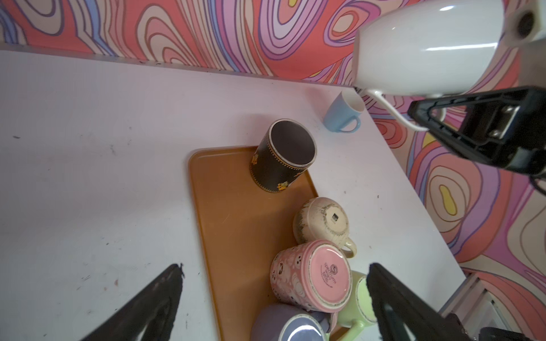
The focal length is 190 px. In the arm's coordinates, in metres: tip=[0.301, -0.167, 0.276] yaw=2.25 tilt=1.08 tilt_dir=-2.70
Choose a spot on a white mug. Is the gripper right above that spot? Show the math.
White mug: at (428, 50)
Going straight down, the gripper lands at: (203, 292)
Offset right in the picture ≈ 0.116 m
Offset up in the picture ≈ 0.161 m
Picture right, in the arm's axes = (cos(yaw), sin(yaw)) = (cos(2.25), sin(2.25)) = (-0.628, 0.778)
Picture up, in the arm's axes = (-sin(yaw), cos(yaw)) = (-0.778, -0.628)
Move = offset right × picture right + offset up × picture up = 0.116 × (-0.628, 0.778) + 0.161 × (-0.778, -0.628) = (-0.198, -0.011) m
Target = tip + move = (0.301, -0.167) + (-0.198, -0.011) = (0.103, -0.178) m
Length of the move = √((-0.198)² + (-0.011)²) = 0.198 m
Lined up (within 0.02 m)? 0.198 ≥ 0.02, so no
